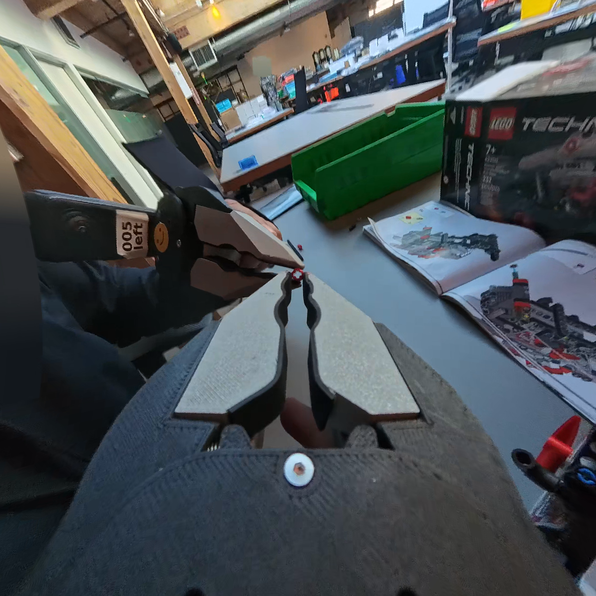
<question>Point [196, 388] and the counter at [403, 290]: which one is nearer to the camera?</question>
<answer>point [196, 388]</answer>
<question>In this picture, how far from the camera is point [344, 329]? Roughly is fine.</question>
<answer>4 inches</answer>
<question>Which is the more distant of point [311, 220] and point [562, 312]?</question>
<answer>point [311, 220]</answer>
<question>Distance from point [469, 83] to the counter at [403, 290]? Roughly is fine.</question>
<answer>203 inches</answer>
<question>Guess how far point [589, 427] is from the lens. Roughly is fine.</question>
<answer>6 inches</answer>
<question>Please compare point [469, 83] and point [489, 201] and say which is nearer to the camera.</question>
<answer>point [489, 201]</answer>
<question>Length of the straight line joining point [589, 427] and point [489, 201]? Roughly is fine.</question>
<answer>11 inches</answer>
